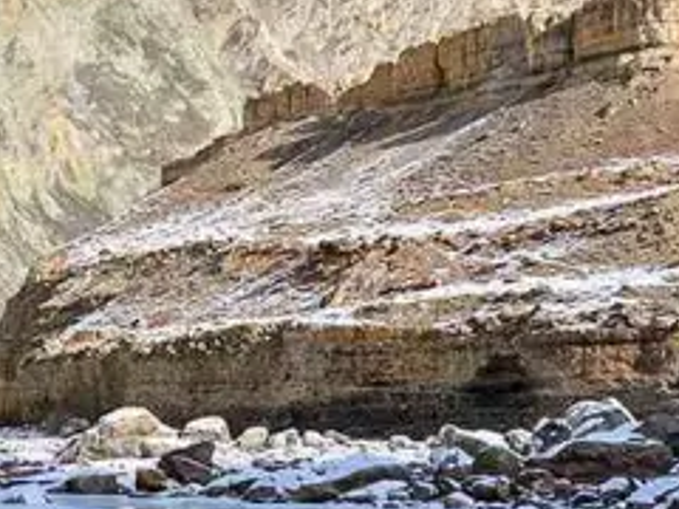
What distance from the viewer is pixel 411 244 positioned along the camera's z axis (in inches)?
2421

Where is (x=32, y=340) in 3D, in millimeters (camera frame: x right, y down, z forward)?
(-9848, 2776, 74185)

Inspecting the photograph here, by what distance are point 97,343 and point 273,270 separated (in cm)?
549

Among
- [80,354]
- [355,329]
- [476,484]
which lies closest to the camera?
[476,484]

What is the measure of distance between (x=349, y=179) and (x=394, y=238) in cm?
1321

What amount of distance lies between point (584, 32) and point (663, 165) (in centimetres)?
1138

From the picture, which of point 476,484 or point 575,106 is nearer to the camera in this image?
point 476,484

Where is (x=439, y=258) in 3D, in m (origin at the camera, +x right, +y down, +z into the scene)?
(2.53, 0.11, 60.25)

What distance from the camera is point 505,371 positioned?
5345 cm

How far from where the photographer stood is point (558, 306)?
177ft

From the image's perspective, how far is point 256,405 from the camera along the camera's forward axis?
195 ft

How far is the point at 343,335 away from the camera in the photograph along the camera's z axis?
57.1 meters

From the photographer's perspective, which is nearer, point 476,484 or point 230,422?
point 476,484

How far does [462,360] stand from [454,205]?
11.8 metres

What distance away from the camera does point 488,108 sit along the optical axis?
75609 mm

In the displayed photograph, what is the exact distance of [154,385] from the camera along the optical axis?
63.2 metres

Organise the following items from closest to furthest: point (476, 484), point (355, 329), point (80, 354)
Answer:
point (476, 484)
point (355, 329)
point (80, 354)

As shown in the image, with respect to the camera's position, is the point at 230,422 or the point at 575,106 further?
the point at 575,106

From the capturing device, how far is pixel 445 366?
180 feet

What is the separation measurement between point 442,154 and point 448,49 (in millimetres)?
8478

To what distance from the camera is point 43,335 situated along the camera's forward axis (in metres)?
73.4

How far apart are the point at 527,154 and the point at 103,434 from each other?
795 inches

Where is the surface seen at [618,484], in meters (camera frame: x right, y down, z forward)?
(4.28, 3.59, 36.85)
